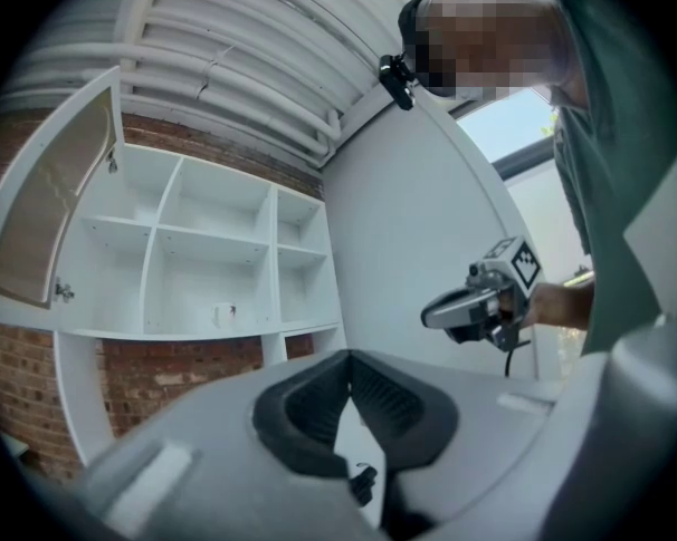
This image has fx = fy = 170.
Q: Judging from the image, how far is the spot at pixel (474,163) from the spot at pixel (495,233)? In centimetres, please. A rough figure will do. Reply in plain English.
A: Around 37 cm.
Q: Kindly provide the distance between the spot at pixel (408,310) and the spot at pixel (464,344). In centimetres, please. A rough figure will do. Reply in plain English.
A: Just about 32 cm.
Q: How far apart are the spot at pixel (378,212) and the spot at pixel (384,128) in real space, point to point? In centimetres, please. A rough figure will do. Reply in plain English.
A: approx 69 cm
